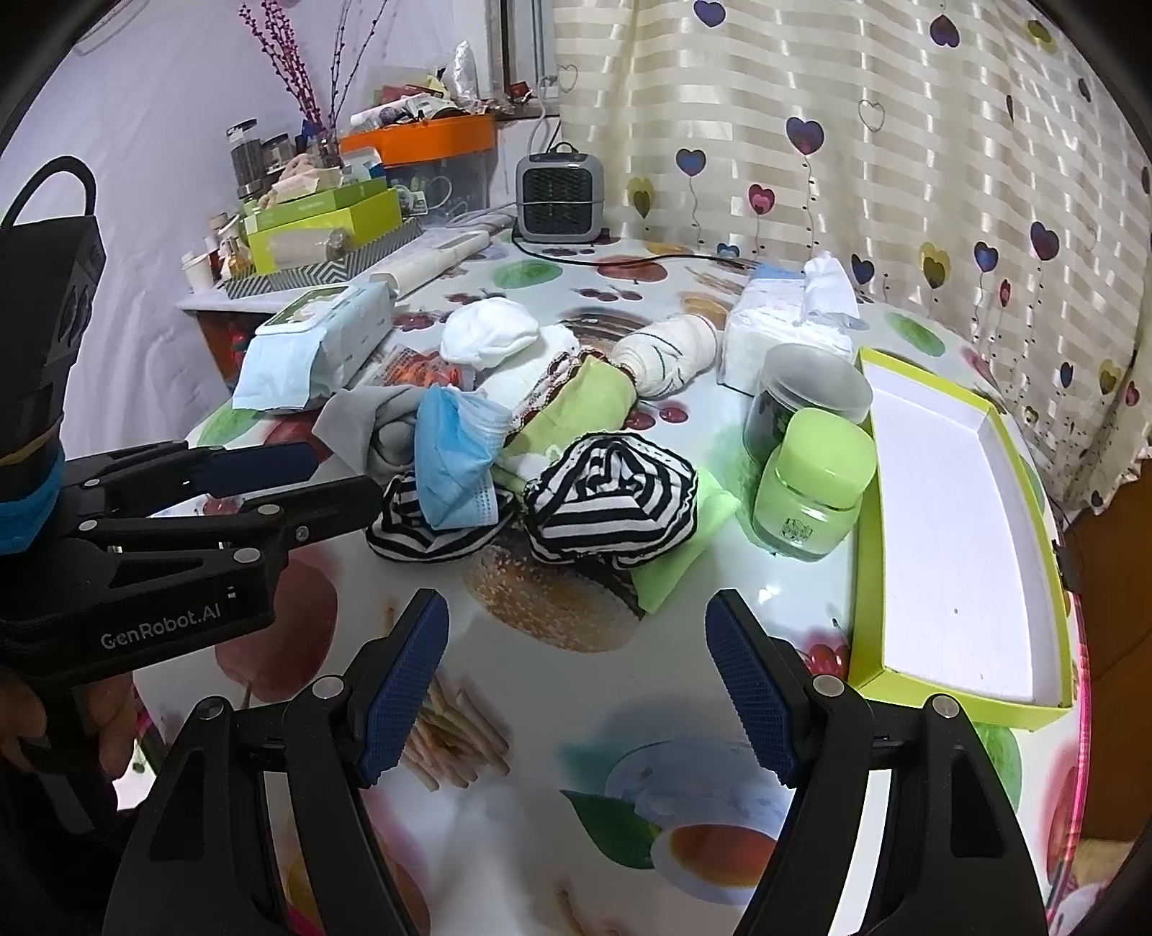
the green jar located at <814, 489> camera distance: 0.174 m
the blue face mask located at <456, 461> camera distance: 0.173 m
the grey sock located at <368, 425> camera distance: 0.228 m
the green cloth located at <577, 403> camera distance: 0.242 m
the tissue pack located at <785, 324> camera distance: 0.251 m
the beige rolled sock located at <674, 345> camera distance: 0.270 m
